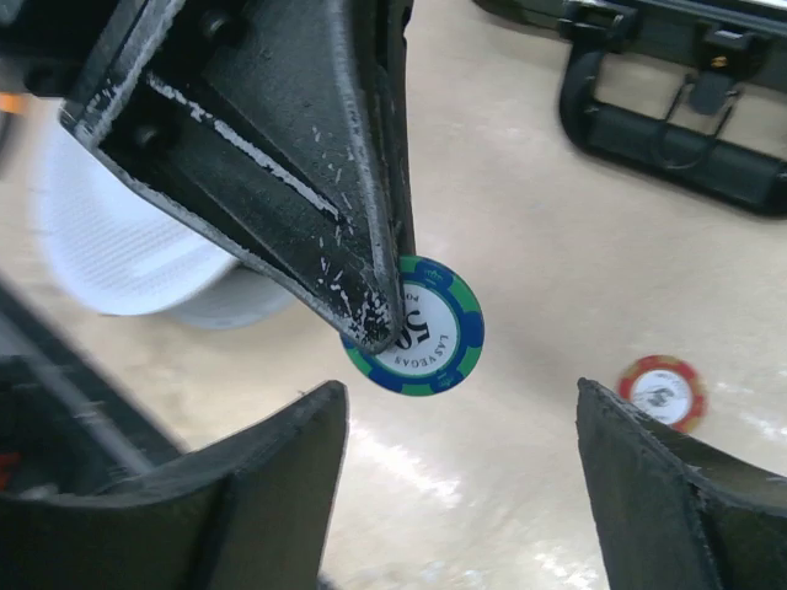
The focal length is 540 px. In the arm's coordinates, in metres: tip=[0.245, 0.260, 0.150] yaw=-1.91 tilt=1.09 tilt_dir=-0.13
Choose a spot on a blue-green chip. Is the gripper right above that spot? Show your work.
Blue-green chip: at (422, 368)
Spot straight below the gripper: (459, 396)
Offset right in the picture ≈ -0.006 m
Offset up in the picture ≈ 0.007 m
Picture right, in the arm's axes = (cos(yaw), sin(yaw)) = (cos(-1.91), sin(-1.91)) = (-0.333, -0.943)
Picture up, in the arm's axes = (-sin(yaw), cos(yaw)) = (0.943, -0.333)
Move = offset right · picture right + offset up · picture up = -0.006 · (-0.333, -0.943) + 0.007 · (0.943, -0.333) = (0.009, 0.003) m
Goal = tip + move = (0.245, 0.260) + (0.009, 0.003) = (0.254, 0.263) m
Distance to move = √(0.009² + 0.003²) = 0.009 m
Lined up (within 0.02 m)? 0.009 < 0.02, so yes
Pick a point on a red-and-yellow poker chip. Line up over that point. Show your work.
Red-and-yellow poker chip: at (660, 384)
Spot straight below the gripper: (459, 396)
Offset right in the picture ≈ 0.050 m
Offset up in the picture ≈ 0.014 m
Picture right, in the arm's axes = (cos(yaw), sin(yaw)) = (cos(-1.91), sin(-1.91)) = (-0.333, -0.943)
Picture up, in the arm's axes = (-sin(yaw), cos(yaw)) = (0.943, -0.333)
Move = offset right · picture right + offset up · picture up = 0.050 · (-0.333, -0.943) + 0.014 · (0.943, -0.333) = (-0.003, -0.052) m
Goal = tip + move = (0.245, 0.260) + (-0.003, -0.052) = (0.242, 0.208) m
Distance to move = √((-0.003)² + (-0.052)²) = 0.052 m
Lined up to begin with (within 0.02 m)? 0.052 ≥ 0.02, so no
